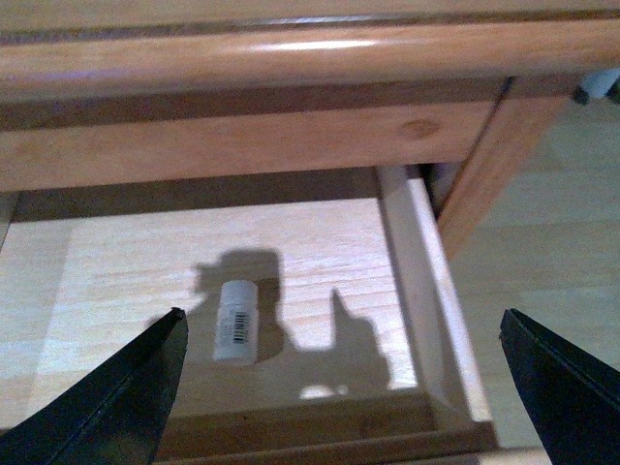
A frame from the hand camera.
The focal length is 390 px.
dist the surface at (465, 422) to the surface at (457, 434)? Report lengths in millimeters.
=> 14 millimeters
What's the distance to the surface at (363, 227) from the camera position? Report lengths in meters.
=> 0.34 meters
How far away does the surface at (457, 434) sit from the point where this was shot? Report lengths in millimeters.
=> 200 millimeters
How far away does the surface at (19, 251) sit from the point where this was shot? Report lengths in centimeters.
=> 32 centimeters
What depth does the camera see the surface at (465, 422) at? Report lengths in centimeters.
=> 21 centimeters
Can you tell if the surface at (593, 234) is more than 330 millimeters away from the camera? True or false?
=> true
